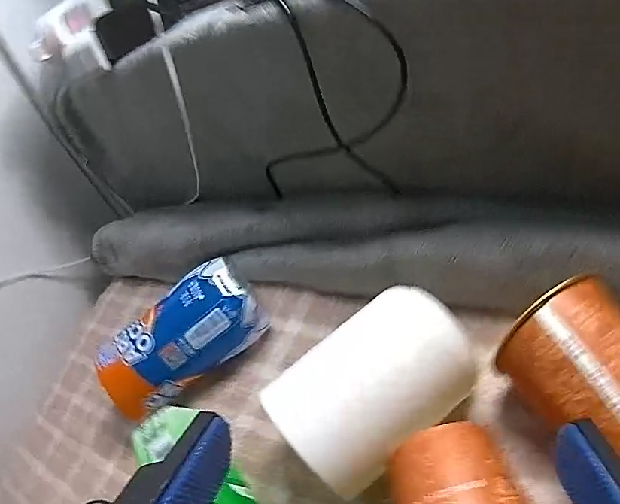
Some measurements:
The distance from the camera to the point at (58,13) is 31.5 cm.
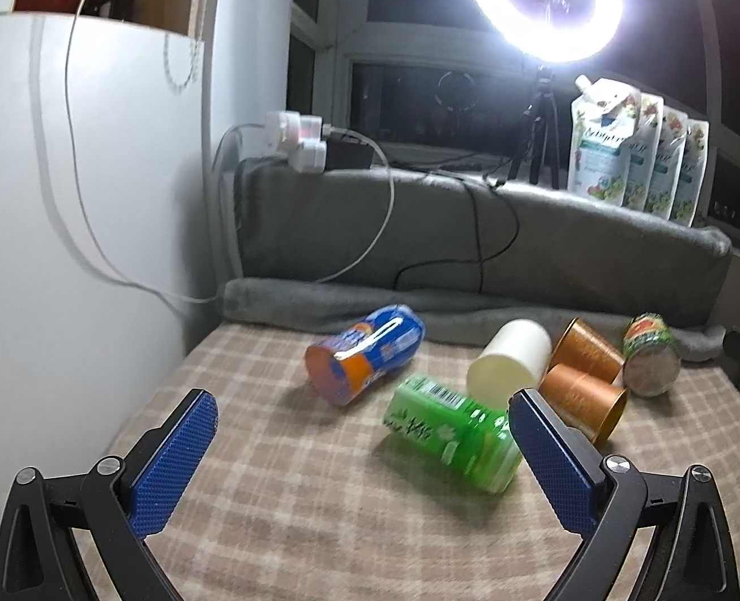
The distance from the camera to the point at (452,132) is 106.4 cm.
